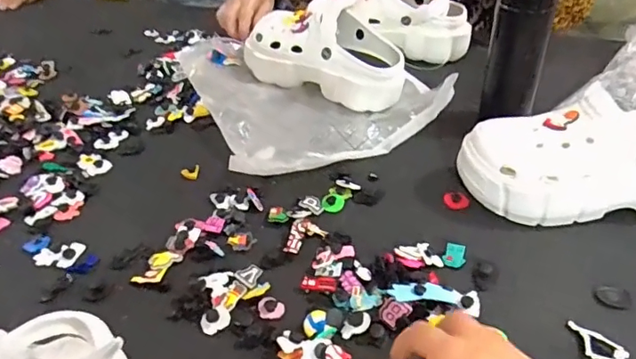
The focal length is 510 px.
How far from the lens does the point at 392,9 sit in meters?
0.77

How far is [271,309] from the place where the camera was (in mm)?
454

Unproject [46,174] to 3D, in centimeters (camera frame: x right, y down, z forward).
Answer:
(-31.6, -0.6, 61.0)

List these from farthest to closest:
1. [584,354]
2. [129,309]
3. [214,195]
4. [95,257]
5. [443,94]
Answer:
[443,94], [214,195], [95,257], [129,309], [584,354]

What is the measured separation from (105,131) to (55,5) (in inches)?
24.70

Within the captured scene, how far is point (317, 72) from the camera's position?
0.70 metres

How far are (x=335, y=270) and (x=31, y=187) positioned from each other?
371 mm

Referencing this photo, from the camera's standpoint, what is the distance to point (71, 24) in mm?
1159

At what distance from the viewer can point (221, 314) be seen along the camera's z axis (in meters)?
0.45

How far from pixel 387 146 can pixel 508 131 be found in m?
0.16

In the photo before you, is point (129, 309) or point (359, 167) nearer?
point (129, 309)

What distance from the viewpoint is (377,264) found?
0.48m

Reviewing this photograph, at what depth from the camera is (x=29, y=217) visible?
1.837 ft

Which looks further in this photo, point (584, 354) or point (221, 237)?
point (221, 237)

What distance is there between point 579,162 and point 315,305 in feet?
0.92

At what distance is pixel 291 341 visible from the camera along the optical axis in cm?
41.3

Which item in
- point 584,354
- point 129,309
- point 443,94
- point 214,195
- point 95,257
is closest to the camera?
point 584,354

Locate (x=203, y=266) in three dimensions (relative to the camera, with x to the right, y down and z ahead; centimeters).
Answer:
(-10.9, 8.3, 49.3)

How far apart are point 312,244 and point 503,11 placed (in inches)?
13.31

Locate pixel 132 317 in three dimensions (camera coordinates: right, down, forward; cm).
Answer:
(-16.1, 12.0, 45.4)

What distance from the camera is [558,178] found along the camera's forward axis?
481 mm

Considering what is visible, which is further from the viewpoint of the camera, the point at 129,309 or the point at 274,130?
the point at 274,130

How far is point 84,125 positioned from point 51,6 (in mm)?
604
